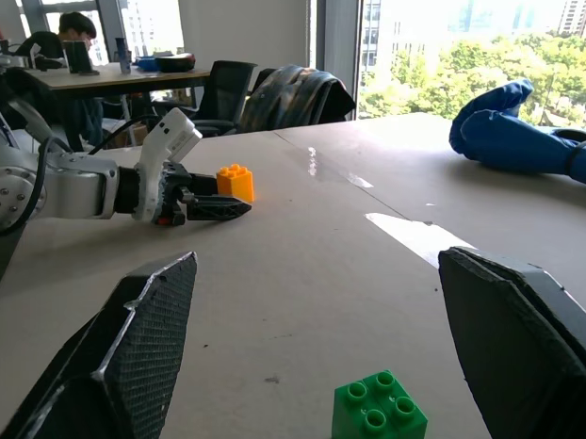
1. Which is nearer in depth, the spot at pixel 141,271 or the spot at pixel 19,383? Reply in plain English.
The spot at pixel 141,271.
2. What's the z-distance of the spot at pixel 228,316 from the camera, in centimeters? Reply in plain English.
About 27.4 cm from the camera.
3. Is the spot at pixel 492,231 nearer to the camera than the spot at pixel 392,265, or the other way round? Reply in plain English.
I'd say the spot at pixel 392,265.
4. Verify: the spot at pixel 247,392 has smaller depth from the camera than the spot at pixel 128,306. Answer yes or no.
no
